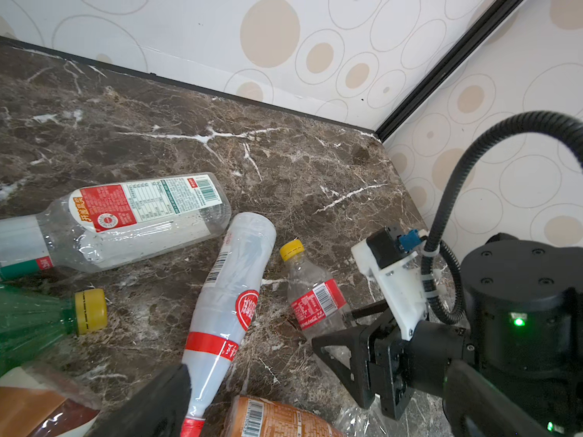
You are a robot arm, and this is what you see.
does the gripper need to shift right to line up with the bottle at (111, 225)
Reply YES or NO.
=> NO
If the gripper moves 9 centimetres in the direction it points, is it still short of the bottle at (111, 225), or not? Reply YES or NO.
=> YES
